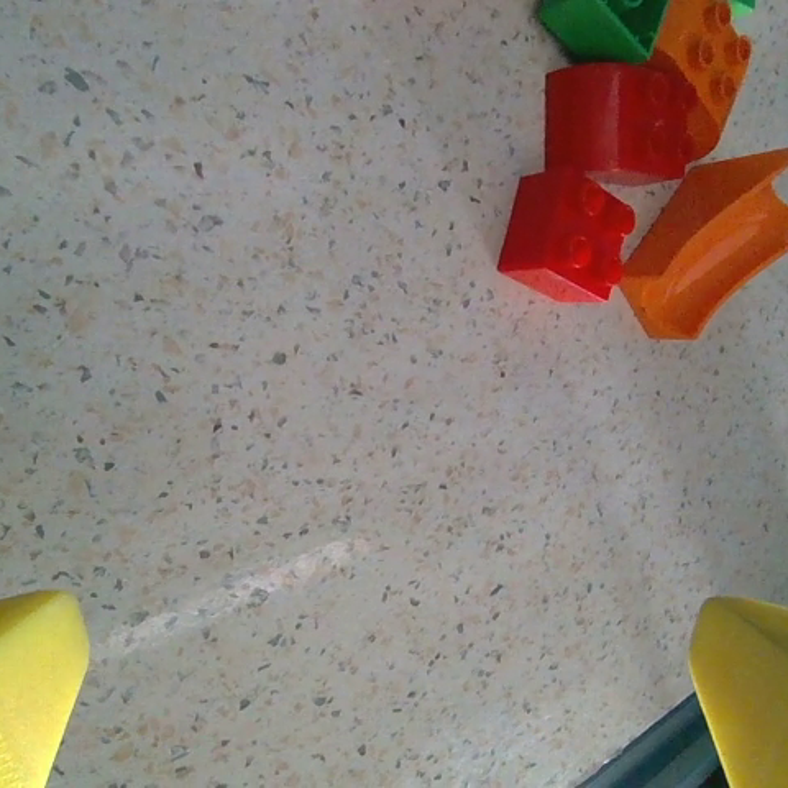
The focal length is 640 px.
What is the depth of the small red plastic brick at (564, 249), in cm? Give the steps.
Actual size ≈ 3.8 cm
Edge pixels: (552, 297), (584, 177)
Size in the image = √((584 − 552)² + (297 − 177)²) = 124 px
Depth = focal length × actual size / size in the image = 640 × 3.8 / 124 = 19.6 cm
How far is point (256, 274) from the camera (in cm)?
15.6
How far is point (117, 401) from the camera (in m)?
0.142
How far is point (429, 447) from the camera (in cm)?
19.1
